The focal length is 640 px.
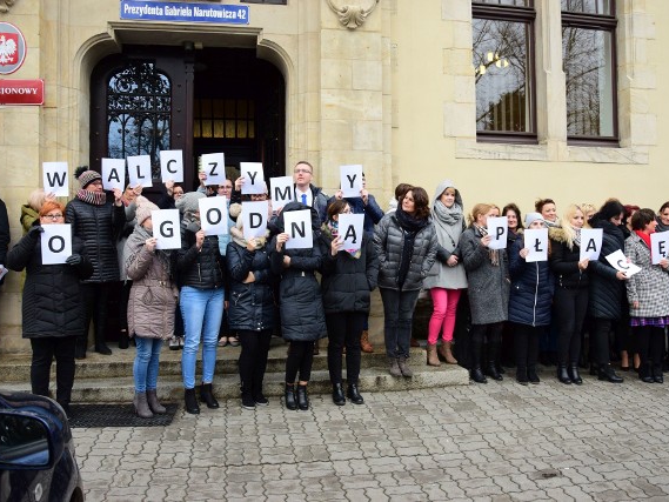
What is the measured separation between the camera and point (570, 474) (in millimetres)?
4680

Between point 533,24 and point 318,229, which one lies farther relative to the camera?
point 533,24

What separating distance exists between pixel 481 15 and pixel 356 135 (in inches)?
122

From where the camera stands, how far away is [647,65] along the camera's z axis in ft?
31.7

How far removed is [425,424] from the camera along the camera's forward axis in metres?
5.80

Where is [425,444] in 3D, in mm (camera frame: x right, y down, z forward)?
(751, 1609, 5305)

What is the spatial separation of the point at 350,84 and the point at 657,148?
498 cm

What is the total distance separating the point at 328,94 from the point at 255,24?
1304mm

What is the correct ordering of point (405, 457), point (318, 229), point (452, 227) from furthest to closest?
point (452, 227), point (318, 229), point (405, 457)

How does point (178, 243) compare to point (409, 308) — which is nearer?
point (178, 243)

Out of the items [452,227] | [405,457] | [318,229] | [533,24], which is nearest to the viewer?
[405,457]

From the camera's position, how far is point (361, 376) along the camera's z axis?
6.88 metres

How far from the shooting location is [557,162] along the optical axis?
929 centimetres

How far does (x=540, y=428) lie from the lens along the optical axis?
572 cm

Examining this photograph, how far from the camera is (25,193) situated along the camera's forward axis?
24.0ft

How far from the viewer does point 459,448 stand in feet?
17.2

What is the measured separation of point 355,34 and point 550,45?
3244 millimetres

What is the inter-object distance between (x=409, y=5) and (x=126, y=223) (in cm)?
482

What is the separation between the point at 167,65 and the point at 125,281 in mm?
3078

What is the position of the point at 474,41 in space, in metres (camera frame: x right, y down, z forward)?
(2.06, -3.08, 9.40)

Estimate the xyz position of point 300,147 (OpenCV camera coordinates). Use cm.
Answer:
(-44, -132, 820)

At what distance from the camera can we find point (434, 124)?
879 centimetres

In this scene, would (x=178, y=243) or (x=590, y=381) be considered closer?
(x=178, y=243)
